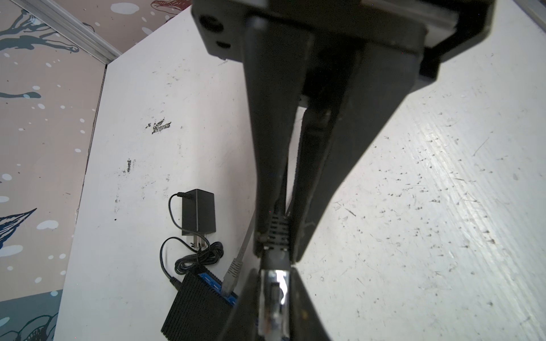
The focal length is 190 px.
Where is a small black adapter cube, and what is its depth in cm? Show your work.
Location: (198, 200)
Endpoints: (182, 211), (214, 211)
Apparent size = 214 - 182 = 32 px
Physical size ≈ 3.9 cm
Depth = focal length * physical size / apparent size = 190 * 3.9 / 32 = 23.2 cm
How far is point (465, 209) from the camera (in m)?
0.161
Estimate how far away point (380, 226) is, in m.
0.181
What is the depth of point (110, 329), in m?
0.272
